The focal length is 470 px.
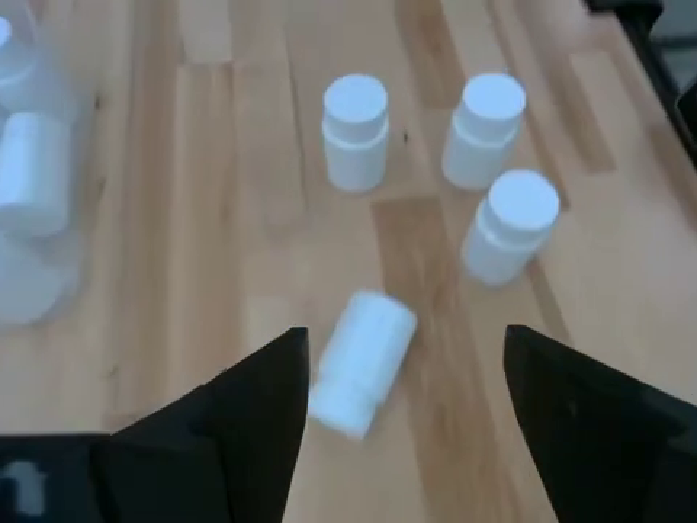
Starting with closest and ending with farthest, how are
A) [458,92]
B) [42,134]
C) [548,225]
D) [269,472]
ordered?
[269,472] → [548,225] → [42,134] → [458,92]

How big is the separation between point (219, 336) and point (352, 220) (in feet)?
0.36

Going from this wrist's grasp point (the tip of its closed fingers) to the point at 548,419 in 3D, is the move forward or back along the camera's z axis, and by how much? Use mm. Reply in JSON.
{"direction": "back", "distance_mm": 25}

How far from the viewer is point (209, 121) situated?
351 millimetres

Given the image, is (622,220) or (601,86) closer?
(622,220)

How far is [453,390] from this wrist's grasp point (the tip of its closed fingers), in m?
0.17

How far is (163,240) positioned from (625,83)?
36.0 cm

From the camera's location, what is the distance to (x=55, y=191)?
0.30 meters

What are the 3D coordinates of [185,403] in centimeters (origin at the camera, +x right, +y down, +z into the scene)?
(-2.4, 2.0, 6.9)

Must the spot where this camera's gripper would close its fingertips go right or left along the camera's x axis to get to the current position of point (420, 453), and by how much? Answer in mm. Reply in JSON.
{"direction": "right", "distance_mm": 24}

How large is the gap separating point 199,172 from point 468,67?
21.9cm

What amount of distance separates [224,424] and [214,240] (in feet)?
0.85

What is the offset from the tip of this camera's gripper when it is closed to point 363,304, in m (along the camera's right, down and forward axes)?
(-0.007, 0.002, 0.139)

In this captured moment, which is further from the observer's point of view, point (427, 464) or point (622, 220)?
point (622, 220)

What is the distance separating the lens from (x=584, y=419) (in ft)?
0.23

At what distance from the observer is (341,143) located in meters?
0.28

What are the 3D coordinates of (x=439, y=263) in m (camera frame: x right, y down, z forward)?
(0.058, 0.001, 0.298)

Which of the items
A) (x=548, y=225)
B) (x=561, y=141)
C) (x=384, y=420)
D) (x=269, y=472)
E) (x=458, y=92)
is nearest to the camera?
(x=269, y=472)

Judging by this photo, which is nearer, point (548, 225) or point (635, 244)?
point (548, 225)

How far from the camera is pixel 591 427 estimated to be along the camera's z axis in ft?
0.23

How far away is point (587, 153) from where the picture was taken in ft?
1.08

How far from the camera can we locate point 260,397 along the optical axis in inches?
2.82

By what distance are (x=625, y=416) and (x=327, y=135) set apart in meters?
0.24

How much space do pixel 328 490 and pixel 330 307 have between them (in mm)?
102

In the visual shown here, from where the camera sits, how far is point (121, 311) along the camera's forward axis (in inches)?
11.48

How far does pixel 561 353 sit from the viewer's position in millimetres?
86

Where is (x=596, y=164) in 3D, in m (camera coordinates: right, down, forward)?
(0.175, -0.068, 0.325)
